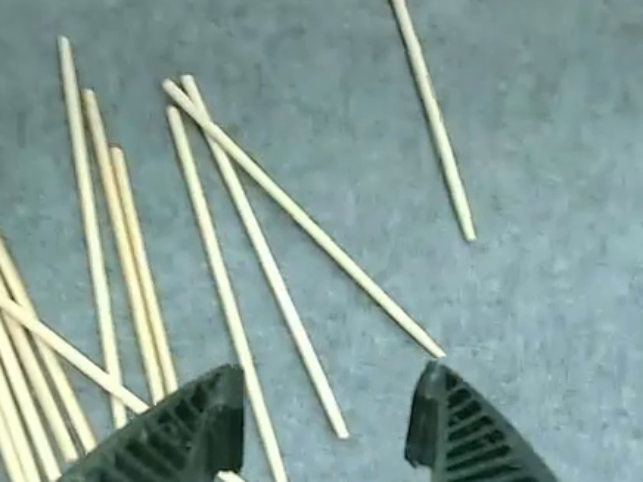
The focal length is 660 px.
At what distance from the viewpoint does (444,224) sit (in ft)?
1.136

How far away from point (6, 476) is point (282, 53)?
0.244 meters

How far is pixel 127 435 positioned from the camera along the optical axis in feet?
0.347

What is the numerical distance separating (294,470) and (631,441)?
17.1 cm

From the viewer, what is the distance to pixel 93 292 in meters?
0.309

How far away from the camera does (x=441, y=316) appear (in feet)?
1.101

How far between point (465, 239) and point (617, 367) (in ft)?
0.331

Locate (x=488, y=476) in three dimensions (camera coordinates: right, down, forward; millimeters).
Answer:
(24, 34, 96)

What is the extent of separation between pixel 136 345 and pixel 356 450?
0.115 metres

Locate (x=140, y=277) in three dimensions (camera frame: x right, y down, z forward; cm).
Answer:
(-8.6, 1.7, 31.1)

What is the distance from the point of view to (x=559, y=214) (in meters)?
0.358

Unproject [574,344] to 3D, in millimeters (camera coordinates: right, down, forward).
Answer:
(129, 53, 344)

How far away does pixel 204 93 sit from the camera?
34.0 cm

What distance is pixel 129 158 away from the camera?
32.7 cm

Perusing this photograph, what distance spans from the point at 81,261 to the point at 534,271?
0.227m

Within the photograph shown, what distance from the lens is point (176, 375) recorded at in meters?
0.308

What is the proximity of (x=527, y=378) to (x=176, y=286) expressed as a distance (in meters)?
0.180

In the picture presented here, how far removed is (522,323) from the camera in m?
0.342
